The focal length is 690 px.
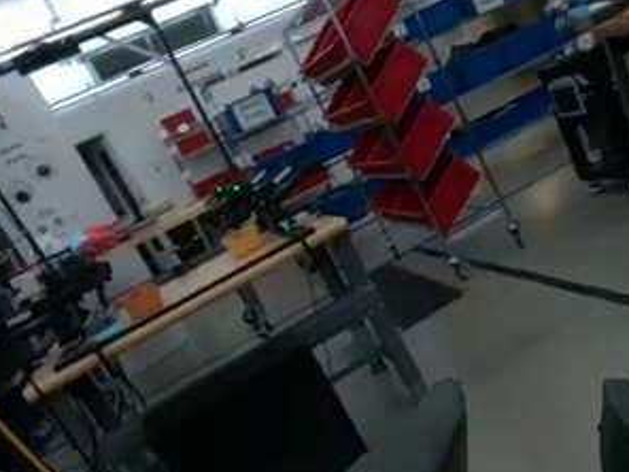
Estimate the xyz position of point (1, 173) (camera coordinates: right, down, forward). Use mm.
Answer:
(-1568, -305, 3958)

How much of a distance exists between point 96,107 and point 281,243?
5.795 feet

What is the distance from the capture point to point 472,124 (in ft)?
14.01

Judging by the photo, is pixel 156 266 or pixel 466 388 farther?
pixel 156 266

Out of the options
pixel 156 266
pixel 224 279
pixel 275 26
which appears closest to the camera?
pixel 224 279

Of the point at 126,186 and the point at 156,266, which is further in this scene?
the point at 126,186

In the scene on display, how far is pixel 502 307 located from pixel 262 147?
1.86m

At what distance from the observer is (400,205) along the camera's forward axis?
13.041 feet

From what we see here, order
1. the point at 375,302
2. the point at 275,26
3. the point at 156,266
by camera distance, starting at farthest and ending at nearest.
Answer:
the point at 275,26 > the point at 156,266 > the point at 375,302

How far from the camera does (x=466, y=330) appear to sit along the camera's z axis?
332.0 centimetres

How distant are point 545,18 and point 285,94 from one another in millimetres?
1663

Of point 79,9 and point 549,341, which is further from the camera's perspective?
point 79,9

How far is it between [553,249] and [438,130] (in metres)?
0.94

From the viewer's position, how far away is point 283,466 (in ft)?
7.87

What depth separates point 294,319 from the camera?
9.194ft

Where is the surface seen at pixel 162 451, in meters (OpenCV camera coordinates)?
(-0.478, 0.697, 2.299)

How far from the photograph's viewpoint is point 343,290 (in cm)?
294.1

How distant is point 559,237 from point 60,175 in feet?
9.14

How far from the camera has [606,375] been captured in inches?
90.36

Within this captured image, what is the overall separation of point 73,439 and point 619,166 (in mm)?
3350

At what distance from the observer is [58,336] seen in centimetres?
291.5

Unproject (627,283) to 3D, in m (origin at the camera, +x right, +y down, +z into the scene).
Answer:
(1.399, 0.206, 2.888)

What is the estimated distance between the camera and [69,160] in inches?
159.87
